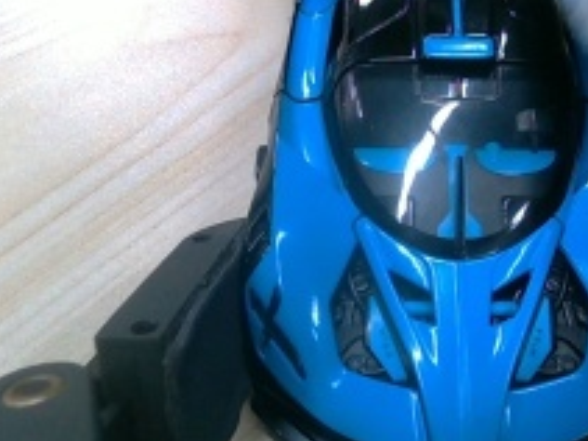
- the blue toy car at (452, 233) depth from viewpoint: 0.079 meters.
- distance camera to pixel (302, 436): 0.081 meters.
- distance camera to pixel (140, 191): 0.128 meters.
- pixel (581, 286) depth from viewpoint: 0.075 meters.
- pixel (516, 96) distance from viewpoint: 0.083 meters.
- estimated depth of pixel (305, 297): 0.081 meters.
